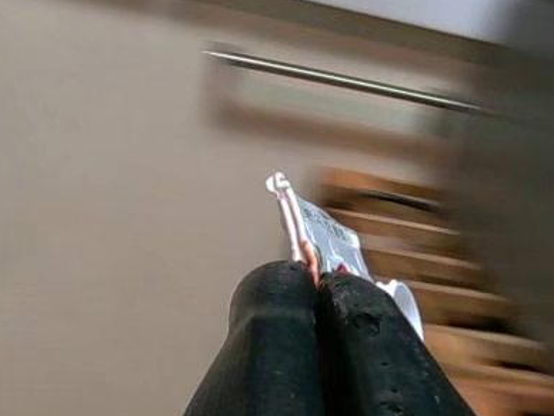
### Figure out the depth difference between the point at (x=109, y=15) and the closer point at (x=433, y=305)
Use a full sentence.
Depth-wise, the point at (x=109, y=15) exceeds the point at (x=433, y=305) by 7.5 cm.

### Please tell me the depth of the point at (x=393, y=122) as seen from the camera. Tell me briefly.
The depth of the point at (x=393, y=122) is 50.9 cm.

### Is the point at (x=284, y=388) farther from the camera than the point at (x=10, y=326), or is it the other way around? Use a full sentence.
Looking at the point at (x=284, y=388) and the point at (x=10, y=326), the one further back is the point at (x=10, y=326).

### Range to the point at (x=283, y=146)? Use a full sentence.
Measured from the camera, the point at (x=283, y=146) is 50.8 cm away.

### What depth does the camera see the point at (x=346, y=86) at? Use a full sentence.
Seen from the camera, the point at (x=346, y=86) lies at a depth of 48.2 cm.

